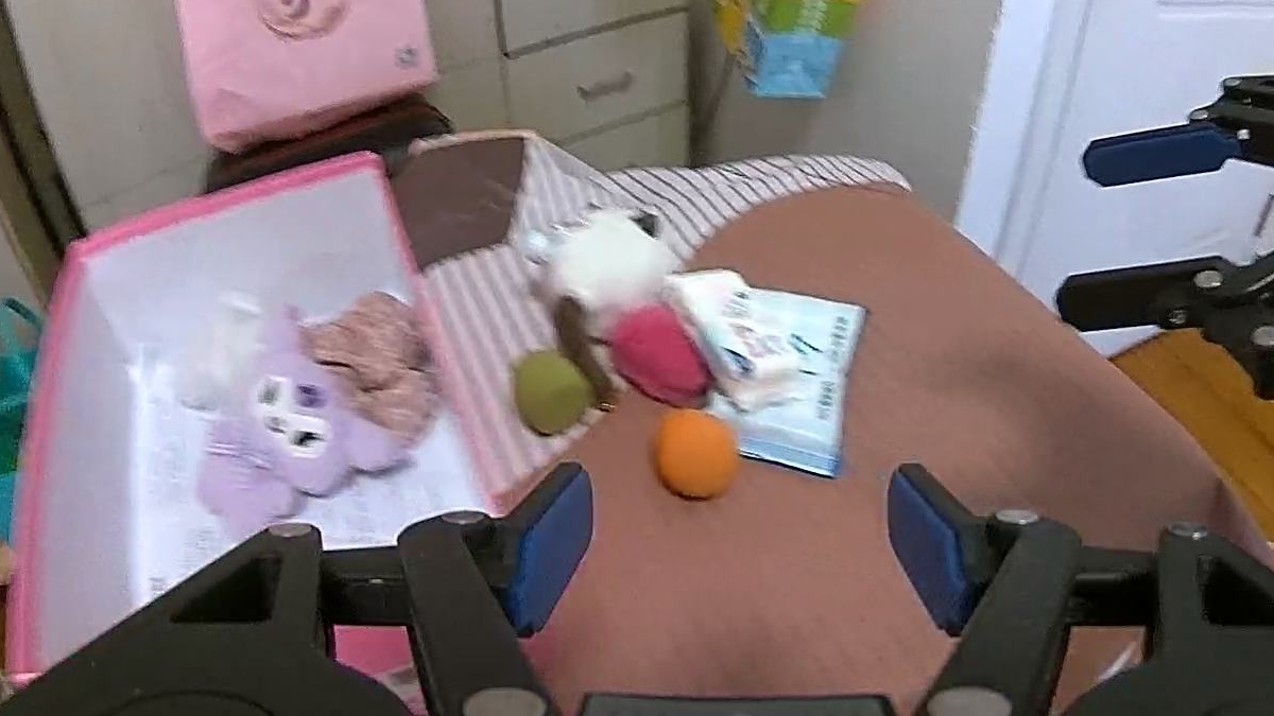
**If the orange ball near <695, 452> were nudged slightly to the right in the image, would the gap between it and the pink-brown scrunchie in the photo shrink?**
no

**From the camera's view, which side of the red plush near <658, 353> should I push, right or left, to slide it away from the pink-brown scrunchie?**
left

